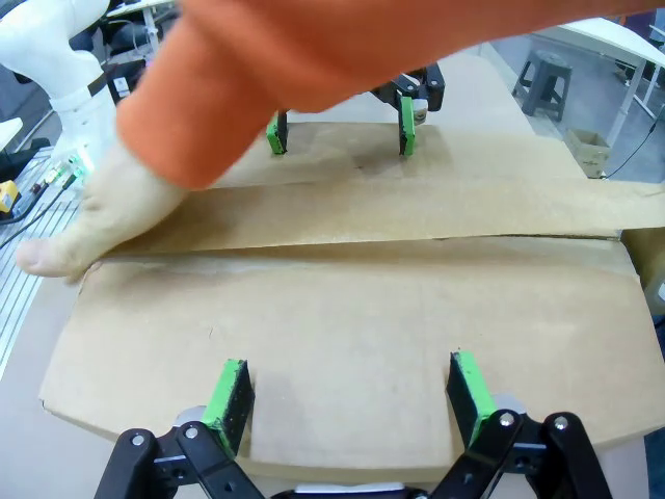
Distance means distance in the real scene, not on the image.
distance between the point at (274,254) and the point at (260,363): 63 mm.
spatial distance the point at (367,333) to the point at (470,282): 55 mm.
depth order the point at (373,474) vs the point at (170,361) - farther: The point at (170,361).
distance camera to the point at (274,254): 194 mm.
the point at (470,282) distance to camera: 167 mm.
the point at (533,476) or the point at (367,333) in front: The point at (533,476).
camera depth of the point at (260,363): 151 mm.
